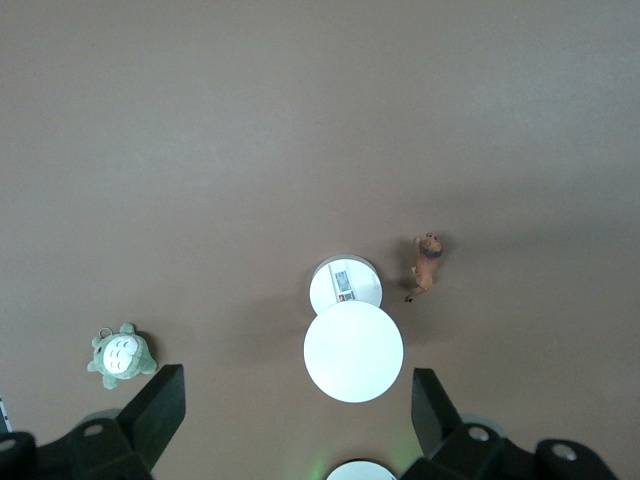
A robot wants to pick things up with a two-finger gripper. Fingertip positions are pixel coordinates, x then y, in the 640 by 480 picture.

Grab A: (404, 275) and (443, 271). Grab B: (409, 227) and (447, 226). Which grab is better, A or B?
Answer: A

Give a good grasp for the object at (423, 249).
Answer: [[411, 260], [442, 261]]

